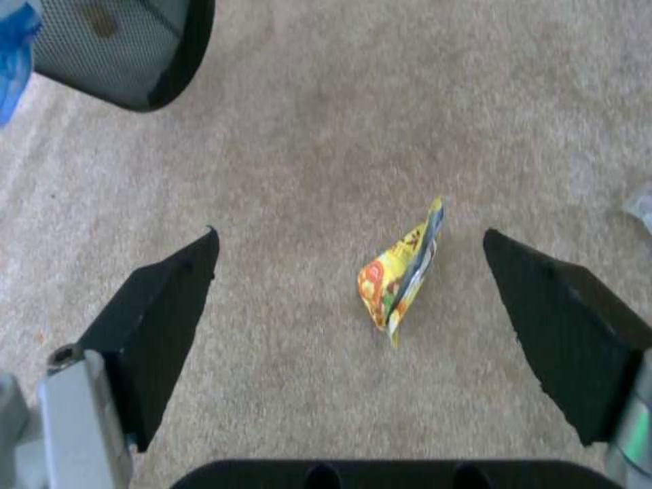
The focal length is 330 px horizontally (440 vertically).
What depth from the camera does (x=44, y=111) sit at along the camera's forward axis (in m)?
0.597

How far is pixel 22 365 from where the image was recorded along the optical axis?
0.396 m

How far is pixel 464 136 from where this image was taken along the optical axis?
1.165 ft

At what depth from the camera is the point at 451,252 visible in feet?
1.024

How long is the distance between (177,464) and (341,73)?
15.28 inches

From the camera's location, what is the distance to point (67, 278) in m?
0.431

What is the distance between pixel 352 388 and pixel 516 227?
0.189 m

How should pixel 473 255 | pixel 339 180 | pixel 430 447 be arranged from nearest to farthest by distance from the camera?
pixel 430 447, pixel 473 255, pixel 339 180

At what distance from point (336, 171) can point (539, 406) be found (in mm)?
255

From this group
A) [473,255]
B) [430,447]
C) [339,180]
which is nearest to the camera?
[430,447]

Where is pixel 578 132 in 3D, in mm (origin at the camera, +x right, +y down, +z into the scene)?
(250, -83, 322)

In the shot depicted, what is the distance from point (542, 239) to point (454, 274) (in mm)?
81

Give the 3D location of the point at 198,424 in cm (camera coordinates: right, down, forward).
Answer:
(-12.4, 13.1, 31.7)

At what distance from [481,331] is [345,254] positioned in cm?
13.7

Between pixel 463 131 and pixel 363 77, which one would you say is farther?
pixel 363 77

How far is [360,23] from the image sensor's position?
46.6cm

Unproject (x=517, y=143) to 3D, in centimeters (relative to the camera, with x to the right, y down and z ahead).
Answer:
(19.6, -7.8, 33.6)

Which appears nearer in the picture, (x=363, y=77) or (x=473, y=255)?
(x=473, y=255)

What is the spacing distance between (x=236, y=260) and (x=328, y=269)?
0.109 metres

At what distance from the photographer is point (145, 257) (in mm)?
405

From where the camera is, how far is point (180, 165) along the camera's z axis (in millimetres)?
450

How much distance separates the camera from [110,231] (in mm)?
439

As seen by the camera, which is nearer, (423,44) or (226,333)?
(226,333)
